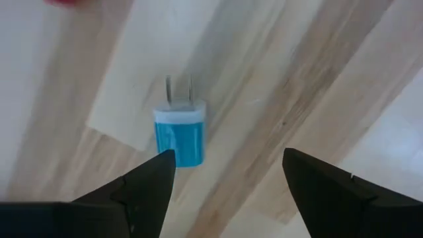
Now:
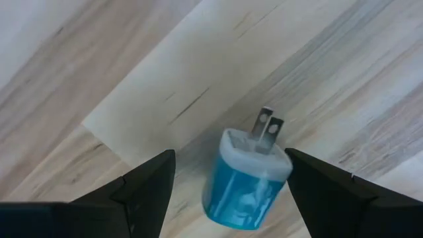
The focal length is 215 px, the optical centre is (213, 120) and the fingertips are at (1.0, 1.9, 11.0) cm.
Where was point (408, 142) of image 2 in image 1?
[335, 55]
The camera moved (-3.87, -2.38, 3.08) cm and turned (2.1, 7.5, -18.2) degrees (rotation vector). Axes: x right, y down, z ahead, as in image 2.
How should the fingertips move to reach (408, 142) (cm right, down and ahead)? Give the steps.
Match in image 1: (335, 55)
Lens distortion: small
Corrected for the turn = (335, 55) rotated by (-2.1, -7.5, 18.2) degrees = (311, 101)
Disparity in x = 311 - 408 = -97 px
Pixels from centre = 311 - 213 = 98 px
Depth = (focal length * move right - pixels from centre * move ahead) / disparity = (215 * (-3.87) - 98 * 3.08) / (-97) = (-832.05 - 301.84) / (-97) = -1133.89 / (-97) = 11.7 cm
Right of the camera: about 10.8 cm
Down from the camera: about 1.2 cm
From the fingertips = (right, down, depth) - fingertips = (10.8, 1.2, 11.7) - (1.0, 1.9, 11.0) = (9.8, -0.7, 0.7) cm
Between the fingers? no
